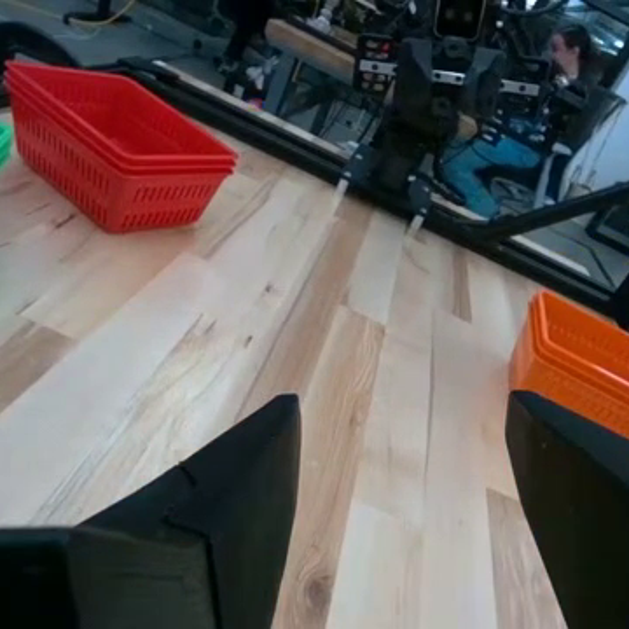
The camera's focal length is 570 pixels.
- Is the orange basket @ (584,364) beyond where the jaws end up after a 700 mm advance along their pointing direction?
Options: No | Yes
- No
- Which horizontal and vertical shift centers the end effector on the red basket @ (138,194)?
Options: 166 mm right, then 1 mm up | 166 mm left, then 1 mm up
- 166 mm left, then 1 mm up
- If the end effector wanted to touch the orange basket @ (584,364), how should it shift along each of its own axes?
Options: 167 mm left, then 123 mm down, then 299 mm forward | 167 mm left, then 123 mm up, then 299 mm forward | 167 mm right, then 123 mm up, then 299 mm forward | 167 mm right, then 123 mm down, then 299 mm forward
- 167 mm right, then 123 mm down, then 299 mm forward
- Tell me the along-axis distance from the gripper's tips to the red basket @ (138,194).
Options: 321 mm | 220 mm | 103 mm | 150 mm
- 321 mm
